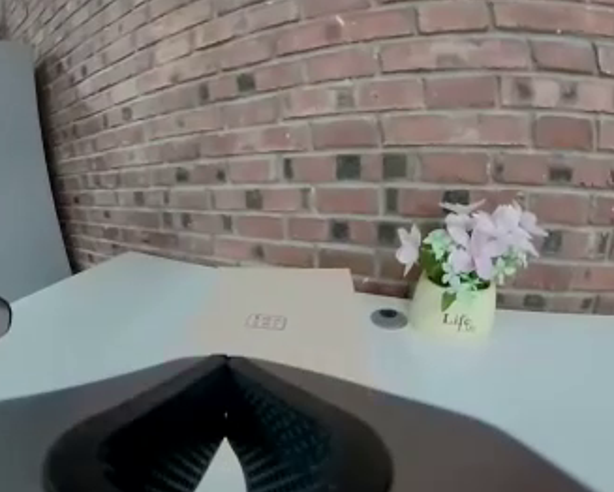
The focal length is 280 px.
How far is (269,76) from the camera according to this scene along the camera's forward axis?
18.12 inches

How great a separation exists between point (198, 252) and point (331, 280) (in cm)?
36.1

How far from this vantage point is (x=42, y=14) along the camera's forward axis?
1.704 feet

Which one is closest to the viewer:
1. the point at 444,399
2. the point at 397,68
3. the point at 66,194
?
the point at 444,399

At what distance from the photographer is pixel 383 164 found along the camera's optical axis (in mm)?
468

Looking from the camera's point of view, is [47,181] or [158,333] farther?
[47,181]

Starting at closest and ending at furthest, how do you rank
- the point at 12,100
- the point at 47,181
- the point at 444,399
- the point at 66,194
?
the point at 444,399
the point at 12,100
the point at 47,181
the point at 66,194

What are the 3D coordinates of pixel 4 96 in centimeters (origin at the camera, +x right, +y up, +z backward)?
(-88.8, 45.2, -46.6)

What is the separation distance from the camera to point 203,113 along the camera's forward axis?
1.709ft

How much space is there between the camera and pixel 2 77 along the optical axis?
1.450 ft

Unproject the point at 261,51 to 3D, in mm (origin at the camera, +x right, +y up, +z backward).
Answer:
(-66, 354, -445)

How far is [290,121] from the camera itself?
0.48 metres

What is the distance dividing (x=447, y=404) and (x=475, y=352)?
0.11m

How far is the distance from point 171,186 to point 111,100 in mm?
316

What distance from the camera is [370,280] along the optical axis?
1.795 feet

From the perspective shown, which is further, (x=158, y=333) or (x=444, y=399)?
(x=158, y=333)

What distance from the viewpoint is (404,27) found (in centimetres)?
37.8

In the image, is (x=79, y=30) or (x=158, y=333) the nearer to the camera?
(x=158, y=333)

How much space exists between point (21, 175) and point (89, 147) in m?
0.26

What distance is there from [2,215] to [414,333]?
3.565ft

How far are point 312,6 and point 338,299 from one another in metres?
0.48

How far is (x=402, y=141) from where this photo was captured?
44.7cm

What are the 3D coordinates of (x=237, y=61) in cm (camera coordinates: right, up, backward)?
(-11.6, 35.3, -46.1)
